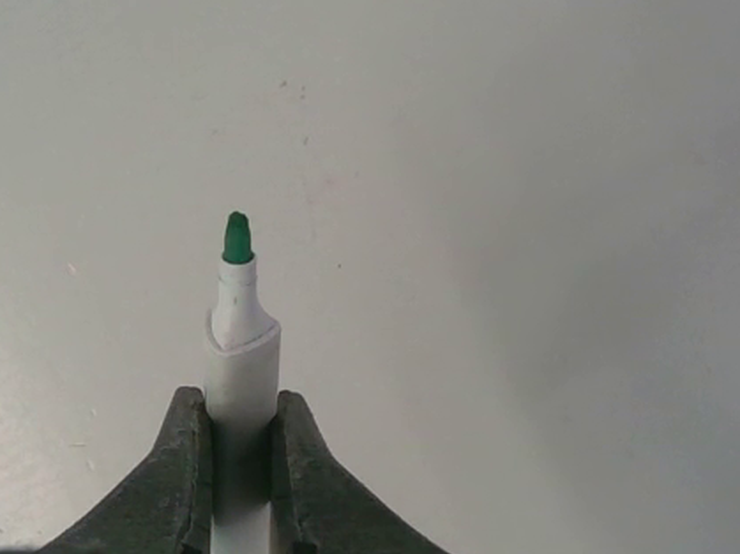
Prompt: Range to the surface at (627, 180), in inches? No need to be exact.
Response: I'd say 11in.

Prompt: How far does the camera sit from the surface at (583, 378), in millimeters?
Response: It's roughly 285mm from the lens.

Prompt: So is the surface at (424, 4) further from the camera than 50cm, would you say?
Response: No

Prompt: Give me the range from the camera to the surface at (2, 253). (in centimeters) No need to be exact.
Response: Roughly 27cm from the viewpoint.

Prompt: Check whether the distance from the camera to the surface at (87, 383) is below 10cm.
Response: No

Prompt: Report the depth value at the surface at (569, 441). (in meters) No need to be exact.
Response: The camera is 0.28m from the surface at (569, 441).

